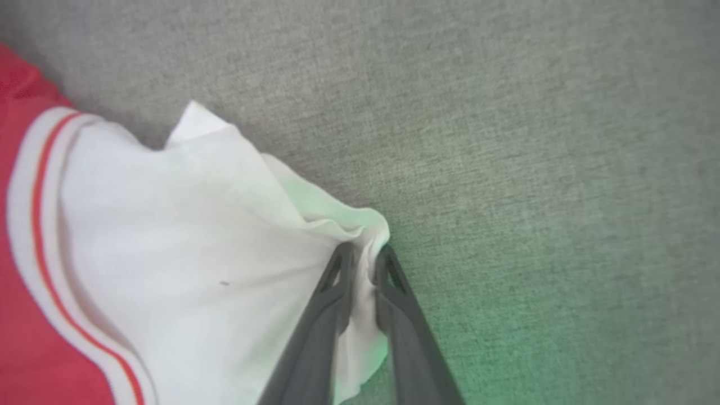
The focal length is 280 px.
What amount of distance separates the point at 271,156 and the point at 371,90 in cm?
4.0

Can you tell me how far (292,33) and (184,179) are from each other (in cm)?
6.0

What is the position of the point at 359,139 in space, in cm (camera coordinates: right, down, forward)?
(0.0, -2.1, 9.1)

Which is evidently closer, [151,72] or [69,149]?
[69,149]

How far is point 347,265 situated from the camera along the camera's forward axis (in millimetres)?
76

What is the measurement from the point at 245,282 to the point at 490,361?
8.1 cm

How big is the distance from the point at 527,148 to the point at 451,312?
0.056m

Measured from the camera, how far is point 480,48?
8.7 cm

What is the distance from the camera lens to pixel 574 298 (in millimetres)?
85

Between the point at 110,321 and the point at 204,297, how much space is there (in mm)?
35

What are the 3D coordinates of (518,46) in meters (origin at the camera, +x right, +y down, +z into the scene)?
(0.050, -0.049, 0.086)

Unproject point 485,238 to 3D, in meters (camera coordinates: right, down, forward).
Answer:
(0.039, 0.011, 0.087)

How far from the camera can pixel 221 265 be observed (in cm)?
8.4

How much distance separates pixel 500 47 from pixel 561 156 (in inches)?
1.52

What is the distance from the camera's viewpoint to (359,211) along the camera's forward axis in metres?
0.091

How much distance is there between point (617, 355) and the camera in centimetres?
8.3

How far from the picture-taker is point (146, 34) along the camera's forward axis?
0.332 feet

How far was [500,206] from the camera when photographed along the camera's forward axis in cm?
8.6

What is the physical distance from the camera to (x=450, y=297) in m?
0.089
